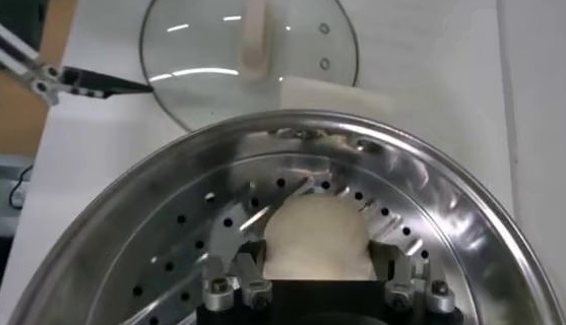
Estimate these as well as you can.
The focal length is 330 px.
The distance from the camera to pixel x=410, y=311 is 14.2 cm.
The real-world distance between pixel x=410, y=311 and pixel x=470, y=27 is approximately 49.8 cm.
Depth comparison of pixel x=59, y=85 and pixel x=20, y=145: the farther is pixel x=20, y=145.
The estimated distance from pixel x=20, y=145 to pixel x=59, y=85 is 117.9 cm.
